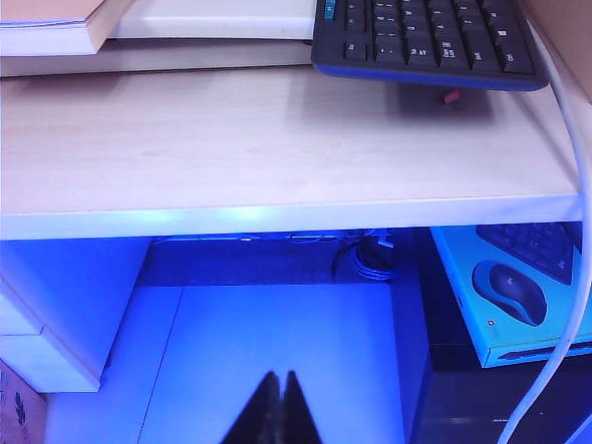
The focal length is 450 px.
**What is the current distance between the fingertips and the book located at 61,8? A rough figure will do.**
34 cm.

